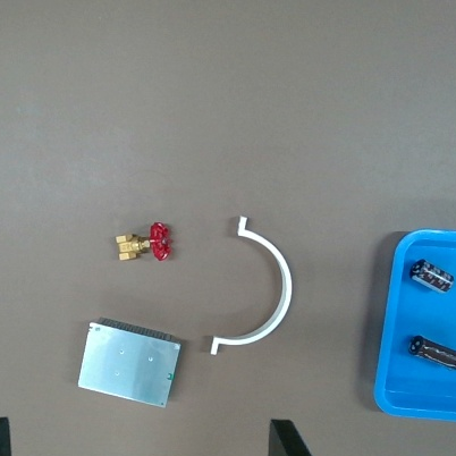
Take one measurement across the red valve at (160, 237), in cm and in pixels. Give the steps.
Real span: about 5.0 cm
Edges: (160, 222), (160, 260)
Span in pixels = 260 - 222 = 38 px
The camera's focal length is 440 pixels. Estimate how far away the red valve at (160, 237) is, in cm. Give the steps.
Depth = focal length * real span / span in pixels = 440 * 5.0 / 38 = 57.9 cm
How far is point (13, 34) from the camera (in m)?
0.596
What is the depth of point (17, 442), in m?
0.689
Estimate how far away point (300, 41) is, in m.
0.576
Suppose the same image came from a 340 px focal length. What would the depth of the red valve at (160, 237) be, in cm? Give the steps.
Depth = focal length * real span / span in pixels = 340 * 5.0 / 38 = 44.7 cm
